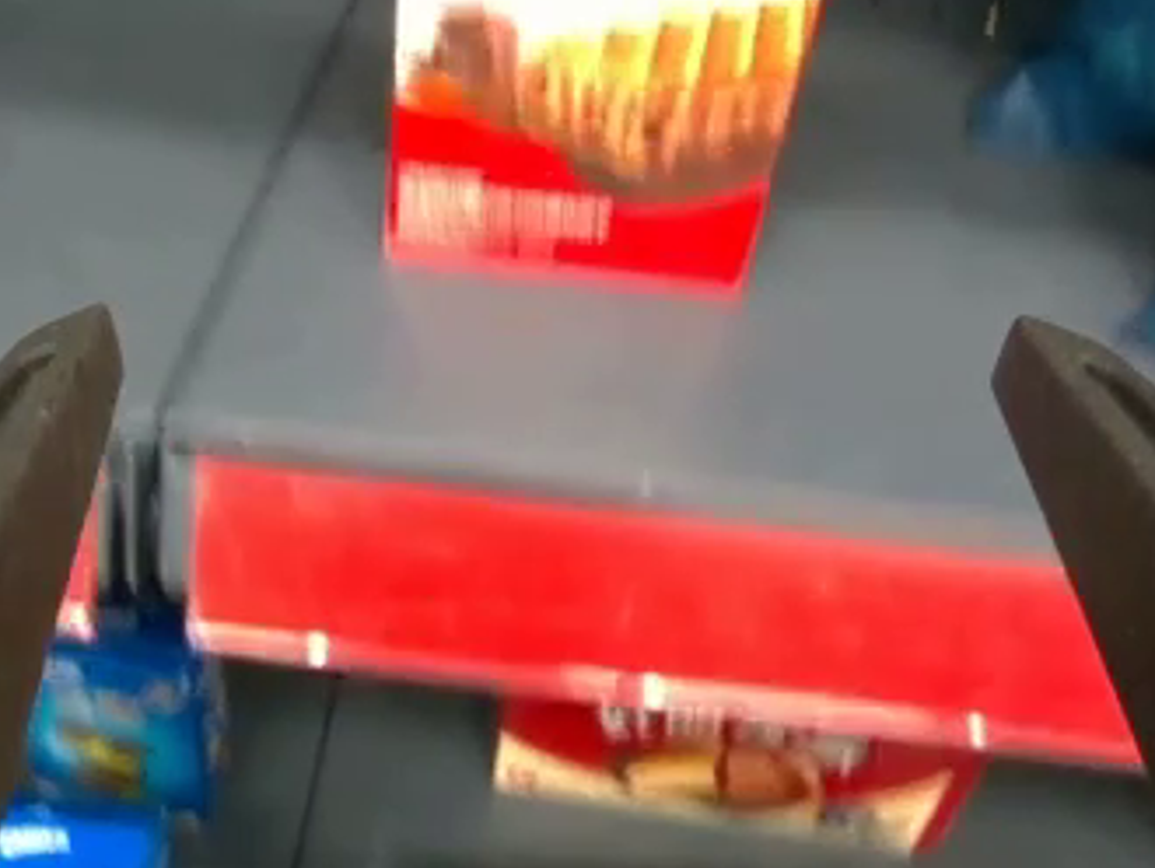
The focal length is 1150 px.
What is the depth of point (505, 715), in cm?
65.3
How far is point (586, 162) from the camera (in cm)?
31.4
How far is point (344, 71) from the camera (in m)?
0.42
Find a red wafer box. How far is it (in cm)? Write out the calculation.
Location: (635, 15)
Edges: (398, 8), (818, 25)
Span in pixels = sqrt((818 - 398)**2 + (25 - 8)**2) = 420 px
Actual span ~ 10.8 cm
Distance from the camera = focal length * actual span / span in pixels = 1150 * 10.8 / 420 = 29.6 cm
